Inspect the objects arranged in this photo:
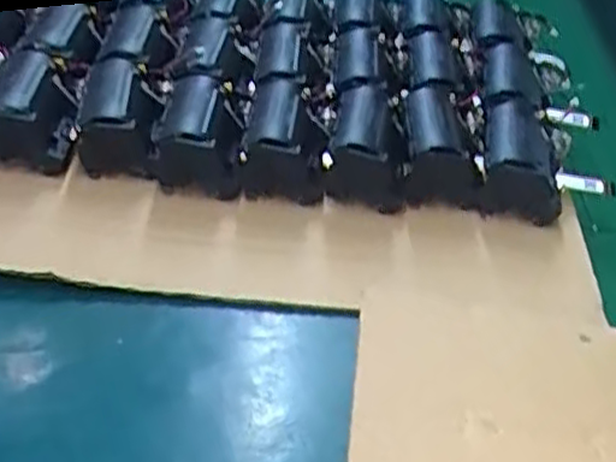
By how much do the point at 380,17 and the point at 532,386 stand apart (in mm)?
307

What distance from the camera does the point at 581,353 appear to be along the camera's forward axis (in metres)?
0.328

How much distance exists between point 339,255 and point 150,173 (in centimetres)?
11.5

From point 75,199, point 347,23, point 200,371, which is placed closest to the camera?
point 200,371

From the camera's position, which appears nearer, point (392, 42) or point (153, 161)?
point (153, 161)

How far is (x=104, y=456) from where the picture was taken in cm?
33.7

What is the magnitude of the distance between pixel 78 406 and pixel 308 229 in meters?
0.151

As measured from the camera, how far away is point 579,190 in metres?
0.458

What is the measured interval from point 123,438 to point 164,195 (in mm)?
144

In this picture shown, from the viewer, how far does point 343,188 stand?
438mm

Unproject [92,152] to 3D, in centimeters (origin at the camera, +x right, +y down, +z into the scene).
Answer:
(-11.6, -4.2, 42.7)

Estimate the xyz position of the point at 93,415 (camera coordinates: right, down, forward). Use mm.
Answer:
(-94, 81, 350)

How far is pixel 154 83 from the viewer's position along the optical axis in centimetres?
45.4

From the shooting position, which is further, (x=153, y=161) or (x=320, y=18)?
(x=320, y=18)

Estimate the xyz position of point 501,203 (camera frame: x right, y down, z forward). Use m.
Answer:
(0.108, -0.015, 0.444)

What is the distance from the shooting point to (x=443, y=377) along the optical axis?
30.4 centimetres

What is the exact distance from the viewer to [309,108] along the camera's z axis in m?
0.449

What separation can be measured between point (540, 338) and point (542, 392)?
1.12 inches

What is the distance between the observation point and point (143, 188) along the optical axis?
17.36 inches

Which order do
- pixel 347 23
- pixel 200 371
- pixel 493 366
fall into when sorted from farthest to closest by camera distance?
pixel 347 23 > pixel 200 371 > pixel 493 366

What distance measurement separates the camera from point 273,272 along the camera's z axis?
430 millimetres

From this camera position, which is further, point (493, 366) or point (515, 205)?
point (515, 205)

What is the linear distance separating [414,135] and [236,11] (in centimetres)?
15.0
